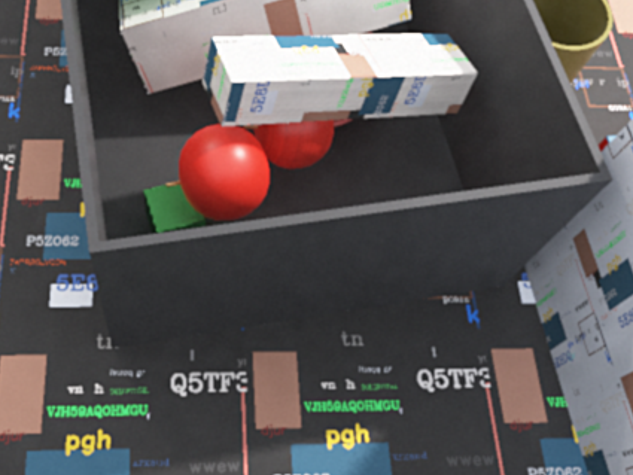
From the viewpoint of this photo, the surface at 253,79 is four hundred eighty-five millimetres away.
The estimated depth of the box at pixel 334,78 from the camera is five hundred nine millimetres.
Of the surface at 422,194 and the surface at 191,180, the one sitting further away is the surface at 422,194.
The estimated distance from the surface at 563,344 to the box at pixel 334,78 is two hundred fifty-six millimetres.
